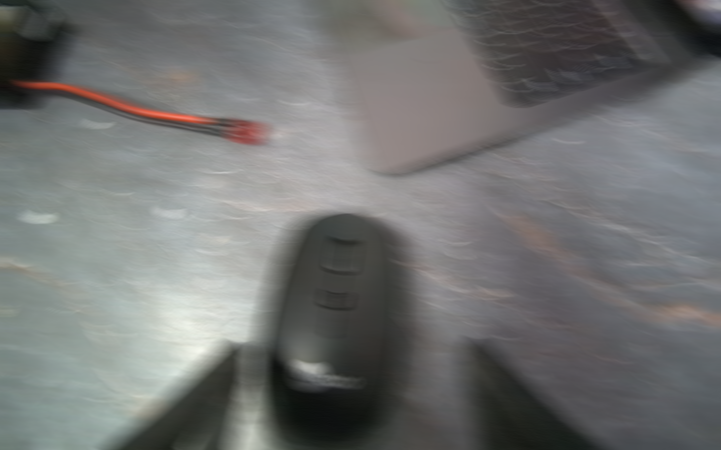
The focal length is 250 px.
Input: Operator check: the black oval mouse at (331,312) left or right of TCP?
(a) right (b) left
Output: b
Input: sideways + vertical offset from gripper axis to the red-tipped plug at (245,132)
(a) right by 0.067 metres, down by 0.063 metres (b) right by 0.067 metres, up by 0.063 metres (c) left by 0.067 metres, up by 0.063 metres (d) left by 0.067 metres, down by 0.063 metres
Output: c
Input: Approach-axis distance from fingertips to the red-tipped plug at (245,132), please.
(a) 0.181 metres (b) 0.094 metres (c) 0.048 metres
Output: b
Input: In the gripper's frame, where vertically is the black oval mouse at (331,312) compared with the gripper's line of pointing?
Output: up by 0.008 metres
